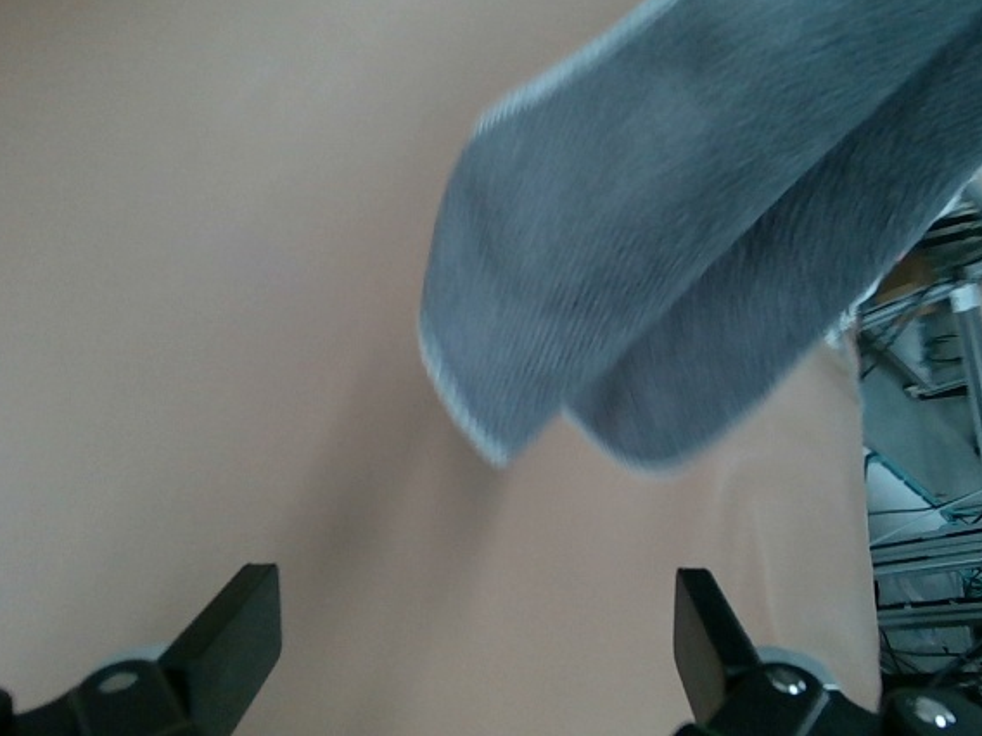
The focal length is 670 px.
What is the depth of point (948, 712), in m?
0.093
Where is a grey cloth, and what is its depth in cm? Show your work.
Position in the image: (664, 216)
Endpoints: (615, 26), (874, 276)
Apparent size = √((874 − 615)² + (276 − 26)²) = 360 px
Physical size ≈ 13.3 cm
Depth = focal length × physical size / apparent size = 670 × 13.3 / 360 = 24.8 cm
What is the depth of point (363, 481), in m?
0.494
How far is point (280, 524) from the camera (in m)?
0.445
